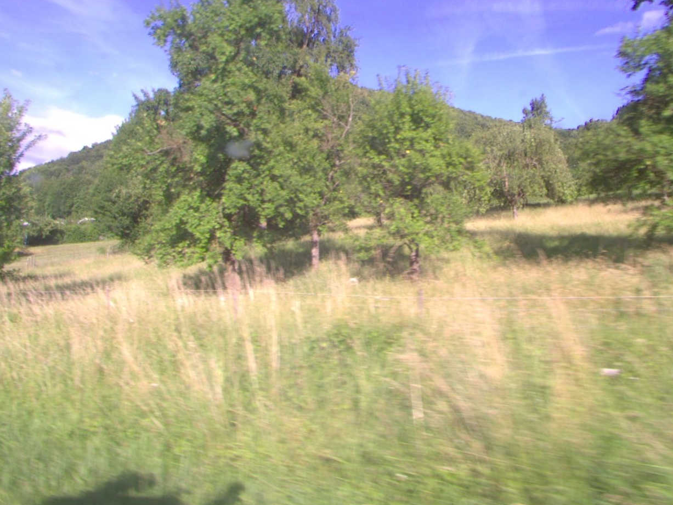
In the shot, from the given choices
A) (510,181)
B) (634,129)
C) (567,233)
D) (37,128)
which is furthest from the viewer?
(510,181)

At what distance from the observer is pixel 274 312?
324 inches

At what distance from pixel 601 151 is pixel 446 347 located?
7.88 meters

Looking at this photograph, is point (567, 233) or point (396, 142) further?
point (567, 233)

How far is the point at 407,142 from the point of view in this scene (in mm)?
15110

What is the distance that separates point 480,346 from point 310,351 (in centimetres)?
252

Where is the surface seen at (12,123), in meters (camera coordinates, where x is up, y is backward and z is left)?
(3.29, -14.92, 8.57)

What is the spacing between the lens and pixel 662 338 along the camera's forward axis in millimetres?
5820

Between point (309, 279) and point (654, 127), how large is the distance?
10561 mm

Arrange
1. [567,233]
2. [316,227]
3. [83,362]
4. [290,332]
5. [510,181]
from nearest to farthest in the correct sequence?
[83,362] → [290,332] → [316,227] → [567,233] → [510,181]

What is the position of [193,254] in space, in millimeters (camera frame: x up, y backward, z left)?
(-58, -15447, 4011)

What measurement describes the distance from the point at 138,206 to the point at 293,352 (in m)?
42.2

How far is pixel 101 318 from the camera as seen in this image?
10353 millimetres

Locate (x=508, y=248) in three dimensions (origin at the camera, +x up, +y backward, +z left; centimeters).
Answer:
(15, -2041, -662)

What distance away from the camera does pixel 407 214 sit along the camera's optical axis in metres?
15.1

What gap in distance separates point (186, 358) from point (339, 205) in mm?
12561

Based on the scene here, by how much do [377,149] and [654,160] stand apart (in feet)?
24.3

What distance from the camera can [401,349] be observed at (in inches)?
265

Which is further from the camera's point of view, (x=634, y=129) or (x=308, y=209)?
(x=308, y=209)

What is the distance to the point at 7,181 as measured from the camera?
14241 mm

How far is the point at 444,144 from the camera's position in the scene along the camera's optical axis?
52.8 ft

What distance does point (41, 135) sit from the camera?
15.9 meters

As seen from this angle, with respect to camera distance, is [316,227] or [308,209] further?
[316,227]
